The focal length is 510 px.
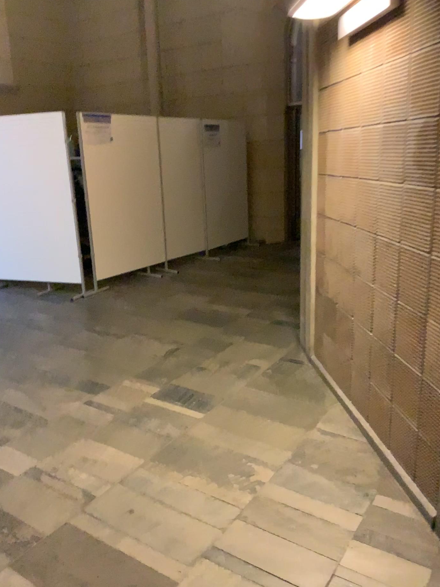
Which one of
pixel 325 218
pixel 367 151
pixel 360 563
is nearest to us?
pixel 360 563

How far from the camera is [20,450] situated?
103 inches

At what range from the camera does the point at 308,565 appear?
1.88 metres

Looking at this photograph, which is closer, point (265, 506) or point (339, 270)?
point (265, 506)

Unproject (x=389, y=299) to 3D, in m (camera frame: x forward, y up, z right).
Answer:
(2.36, -0.03, 0.78)

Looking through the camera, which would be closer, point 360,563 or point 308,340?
point 360,563

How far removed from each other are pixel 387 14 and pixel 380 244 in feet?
3.28

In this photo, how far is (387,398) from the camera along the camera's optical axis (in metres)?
2.45

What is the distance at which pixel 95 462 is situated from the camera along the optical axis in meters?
2.51

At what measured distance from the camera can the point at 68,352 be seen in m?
3.90

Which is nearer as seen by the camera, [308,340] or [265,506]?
[265,506]

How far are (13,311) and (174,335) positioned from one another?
178 cm

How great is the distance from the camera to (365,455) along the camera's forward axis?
252 cm

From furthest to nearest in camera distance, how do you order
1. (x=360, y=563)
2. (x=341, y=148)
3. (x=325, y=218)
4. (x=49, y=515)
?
(x=325, y=218)
(x=341, y=148)
(x=49, y=515)
(x=360, y=563)

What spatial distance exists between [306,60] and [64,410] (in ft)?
8.97

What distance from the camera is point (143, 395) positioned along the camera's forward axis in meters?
3.20

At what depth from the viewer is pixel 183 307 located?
491 centimetres

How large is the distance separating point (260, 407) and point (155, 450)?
0.71 m

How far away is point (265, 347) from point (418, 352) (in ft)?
6.03

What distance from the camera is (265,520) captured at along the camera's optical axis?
2.10 meters

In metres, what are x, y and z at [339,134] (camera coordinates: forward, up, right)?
(2.88, 0.90, 0.68)

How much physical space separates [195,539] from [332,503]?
1.98ft

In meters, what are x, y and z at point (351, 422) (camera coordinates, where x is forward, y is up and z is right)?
(2.82, -0.71, 0.72)
